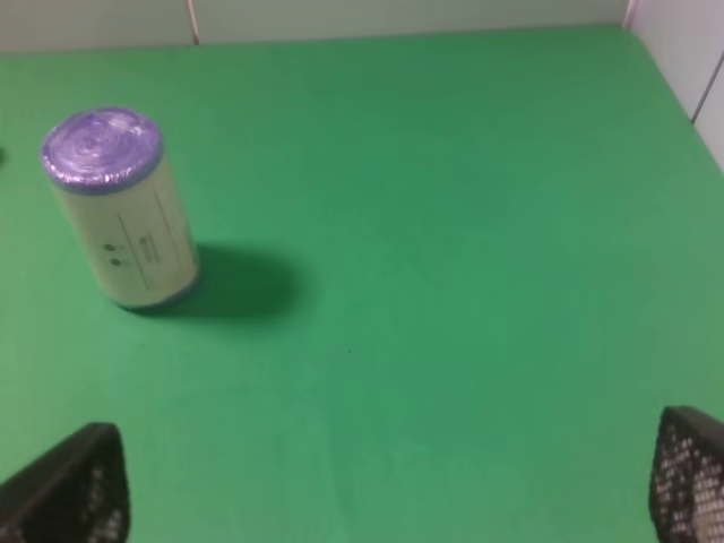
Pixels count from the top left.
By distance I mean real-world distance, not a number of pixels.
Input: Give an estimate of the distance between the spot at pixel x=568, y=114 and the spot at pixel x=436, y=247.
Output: The distance is about 7.6 in.
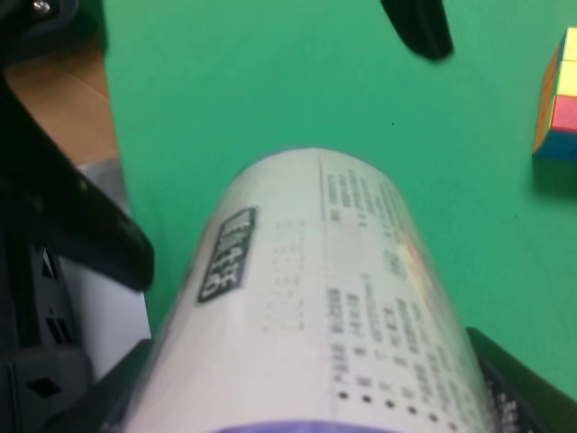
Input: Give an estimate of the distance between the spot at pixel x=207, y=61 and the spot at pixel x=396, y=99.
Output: The distance is about 5.4 in.
